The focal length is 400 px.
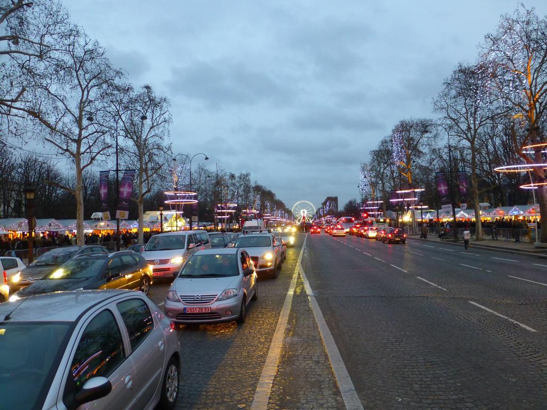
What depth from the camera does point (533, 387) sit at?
474 centimetres

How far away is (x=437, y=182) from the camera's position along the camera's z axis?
4159cm

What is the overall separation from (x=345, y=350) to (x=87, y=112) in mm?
27019

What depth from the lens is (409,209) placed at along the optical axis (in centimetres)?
6931

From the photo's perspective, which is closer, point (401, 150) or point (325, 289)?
point (325, 289)

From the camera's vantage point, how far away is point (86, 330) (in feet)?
10.6

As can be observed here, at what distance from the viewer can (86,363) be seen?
3.08 m

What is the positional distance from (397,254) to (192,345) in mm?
21331

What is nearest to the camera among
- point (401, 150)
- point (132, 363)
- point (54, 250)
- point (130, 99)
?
point (132, 363)

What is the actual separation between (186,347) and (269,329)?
1718 millimetres

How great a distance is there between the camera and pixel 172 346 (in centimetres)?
454

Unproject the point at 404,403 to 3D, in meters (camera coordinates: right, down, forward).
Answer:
(1.47, 2.23, 4.45)

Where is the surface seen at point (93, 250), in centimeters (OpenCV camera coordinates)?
(-785, 197, 1728)

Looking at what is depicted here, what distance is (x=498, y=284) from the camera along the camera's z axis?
12828 millimetres

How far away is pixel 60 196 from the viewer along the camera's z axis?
72562 millimetres

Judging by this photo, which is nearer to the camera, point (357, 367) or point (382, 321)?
point (357, 367)

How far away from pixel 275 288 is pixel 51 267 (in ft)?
25.3

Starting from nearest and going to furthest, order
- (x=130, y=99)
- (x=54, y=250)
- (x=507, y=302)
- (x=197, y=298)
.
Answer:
(x=197, y=298)
(x=507, y=302)
(x=54, y=250)
(x=130, y=99)

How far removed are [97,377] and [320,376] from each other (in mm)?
3276

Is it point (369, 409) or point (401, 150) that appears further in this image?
point (401, 150)

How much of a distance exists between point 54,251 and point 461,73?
33.4m

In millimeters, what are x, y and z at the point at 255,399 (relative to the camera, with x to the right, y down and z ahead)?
(-215, 2263, 4625)

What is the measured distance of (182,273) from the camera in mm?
9289
